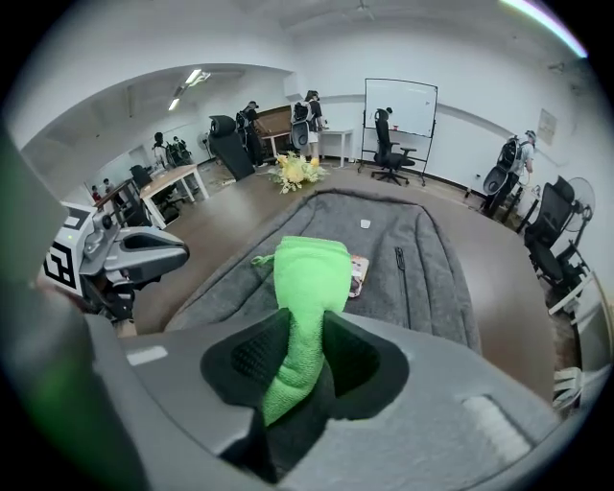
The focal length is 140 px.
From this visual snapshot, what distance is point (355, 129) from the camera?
8.299 feet

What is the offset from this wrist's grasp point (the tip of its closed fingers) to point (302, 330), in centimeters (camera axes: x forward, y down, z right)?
(-1.5, 1.0, 0.3)

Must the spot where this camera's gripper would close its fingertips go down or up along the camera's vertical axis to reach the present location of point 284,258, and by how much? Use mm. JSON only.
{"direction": "up", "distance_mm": 39}

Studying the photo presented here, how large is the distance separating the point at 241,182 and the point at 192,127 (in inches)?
280.18

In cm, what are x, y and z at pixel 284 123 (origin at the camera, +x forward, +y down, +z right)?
(316.1, -306.6, -61.4)

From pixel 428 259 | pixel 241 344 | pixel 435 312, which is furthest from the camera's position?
pixel 428 259

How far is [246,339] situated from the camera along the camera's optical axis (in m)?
0.07

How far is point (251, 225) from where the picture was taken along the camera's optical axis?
14.26 inches

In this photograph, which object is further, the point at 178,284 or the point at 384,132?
the point at 384,132

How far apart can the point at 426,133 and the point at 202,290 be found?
3.15m

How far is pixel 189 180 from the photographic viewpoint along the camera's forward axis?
296.8 centimetres

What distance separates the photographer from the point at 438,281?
0.15 meters

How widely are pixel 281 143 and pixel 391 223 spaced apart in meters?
4.11

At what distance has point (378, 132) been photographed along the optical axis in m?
1.69

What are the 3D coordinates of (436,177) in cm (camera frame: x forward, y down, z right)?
(216.0, -123.2, 253.5)

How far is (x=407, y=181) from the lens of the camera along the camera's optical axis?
2098mm

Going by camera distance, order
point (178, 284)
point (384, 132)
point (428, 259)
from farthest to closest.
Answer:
point (384, 132) → point (178, 284) → point (428, 259)

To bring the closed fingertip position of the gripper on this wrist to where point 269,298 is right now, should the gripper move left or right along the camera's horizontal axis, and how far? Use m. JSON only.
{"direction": "left", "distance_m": 0.039}

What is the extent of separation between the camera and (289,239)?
0.407ft

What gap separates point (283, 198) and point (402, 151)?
2.99m

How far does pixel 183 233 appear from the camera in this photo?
373 millimetres

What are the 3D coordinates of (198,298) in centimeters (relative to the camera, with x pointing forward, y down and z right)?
(14.2, 7.0, -13.1)

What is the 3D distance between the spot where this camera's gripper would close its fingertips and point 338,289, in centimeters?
3.4

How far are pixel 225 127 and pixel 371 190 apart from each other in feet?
3.85

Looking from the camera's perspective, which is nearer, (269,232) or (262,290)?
(262,290)

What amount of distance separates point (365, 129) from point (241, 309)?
11.154ft
